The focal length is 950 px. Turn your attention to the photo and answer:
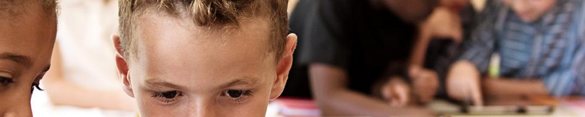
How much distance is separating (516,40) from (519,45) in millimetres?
20

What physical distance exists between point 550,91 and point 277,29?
7.85 feet

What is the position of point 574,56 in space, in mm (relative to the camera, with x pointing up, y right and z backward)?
(6, 952, -3320)

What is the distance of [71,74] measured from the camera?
3227 mm

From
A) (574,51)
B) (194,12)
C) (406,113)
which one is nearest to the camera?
(194,12)

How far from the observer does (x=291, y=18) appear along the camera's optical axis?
9.79 ft

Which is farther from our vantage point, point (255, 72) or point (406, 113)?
point (406, 113)

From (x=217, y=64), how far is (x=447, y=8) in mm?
2202

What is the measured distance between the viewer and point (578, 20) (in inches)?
131

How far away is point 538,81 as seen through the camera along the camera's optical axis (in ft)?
10.9

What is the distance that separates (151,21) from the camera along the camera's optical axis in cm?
106

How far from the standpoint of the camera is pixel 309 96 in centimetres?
307

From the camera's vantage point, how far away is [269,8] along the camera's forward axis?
110cm

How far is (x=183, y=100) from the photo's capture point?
3.51 feet

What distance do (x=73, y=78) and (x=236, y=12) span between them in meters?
2.29

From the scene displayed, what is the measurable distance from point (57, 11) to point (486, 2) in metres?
2.53

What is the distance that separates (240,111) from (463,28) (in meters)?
2.35

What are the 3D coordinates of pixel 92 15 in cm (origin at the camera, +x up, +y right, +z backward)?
(15, -69, -323)

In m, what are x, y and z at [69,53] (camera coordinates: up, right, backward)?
(0.02, -0.77, -3.23)

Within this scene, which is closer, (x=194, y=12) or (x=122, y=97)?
(x=194, y=12)

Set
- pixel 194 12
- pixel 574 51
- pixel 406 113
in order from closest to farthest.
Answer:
pixel 194 12 → pixel 406 113 → pixel 574 51

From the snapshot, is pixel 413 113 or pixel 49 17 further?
pixel 413 113

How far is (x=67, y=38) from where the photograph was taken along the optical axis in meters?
3.21
